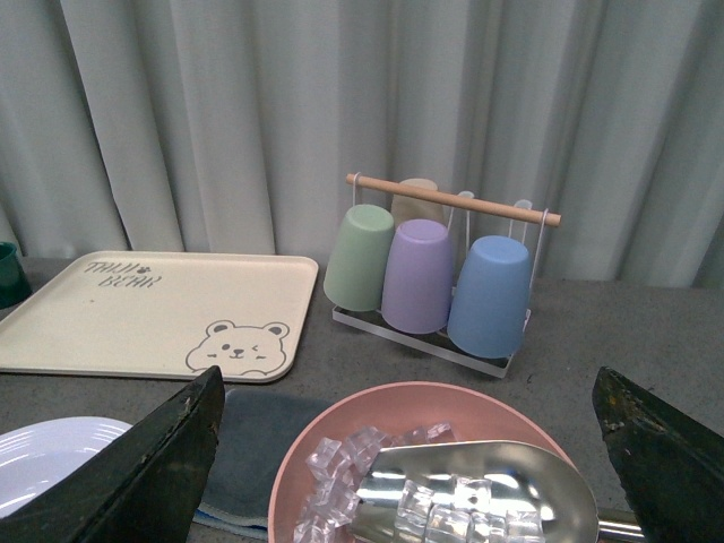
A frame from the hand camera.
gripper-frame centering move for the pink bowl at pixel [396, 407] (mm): 18 right; 201 down
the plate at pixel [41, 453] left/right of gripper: left
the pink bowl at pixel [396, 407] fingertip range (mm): 273
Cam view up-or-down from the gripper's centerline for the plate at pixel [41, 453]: down
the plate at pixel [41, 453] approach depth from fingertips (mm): 185
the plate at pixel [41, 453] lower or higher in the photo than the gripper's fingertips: lower
